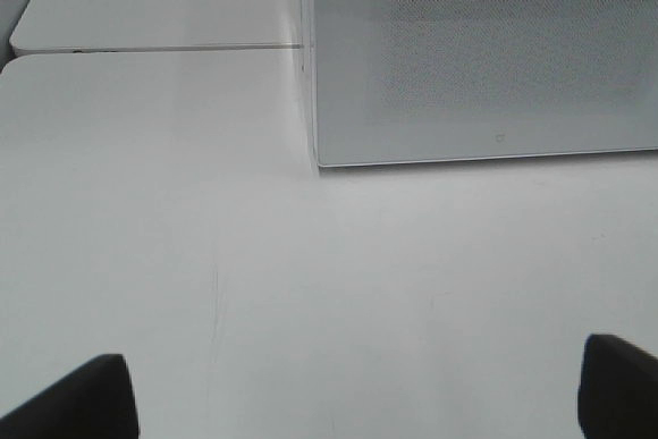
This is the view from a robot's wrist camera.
what correction lines the end effector up with the microwave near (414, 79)? horizontal and vertical 5.1 centimeters to the right / 3.7 centimeters up
After a 17 centimeters push forward along its pointing axis, is the end effector still shy of the microwave? yes
